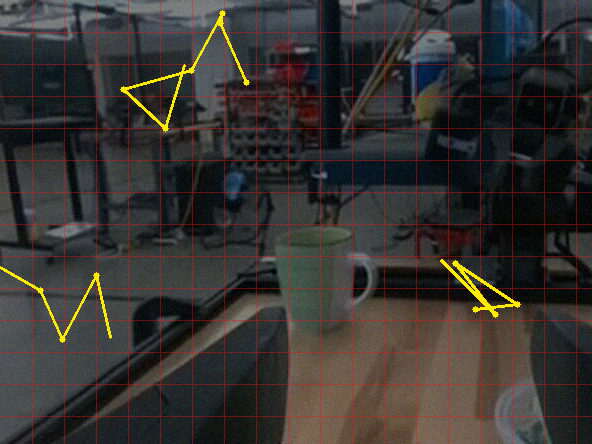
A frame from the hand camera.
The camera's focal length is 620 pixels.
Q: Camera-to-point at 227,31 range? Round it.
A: About 446 centimetres.
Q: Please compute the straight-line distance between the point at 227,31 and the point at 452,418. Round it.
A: Best guess: 436 centimetres.
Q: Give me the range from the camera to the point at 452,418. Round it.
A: Depth: 41 centimetres.
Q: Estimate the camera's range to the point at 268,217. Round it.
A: Somewhere near 378 centimetres.
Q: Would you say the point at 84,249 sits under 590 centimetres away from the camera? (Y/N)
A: Y
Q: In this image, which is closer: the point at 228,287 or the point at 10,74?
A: The closer one is the point at 228,287.
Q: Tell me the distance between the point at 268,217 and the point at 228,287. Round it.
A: It comes to 311 centimetres.
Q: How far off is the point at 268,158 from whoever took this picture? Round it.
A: Its depth is about 381 centimetres.
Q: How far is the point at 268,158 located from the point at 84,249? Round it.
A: ~120 centimetres
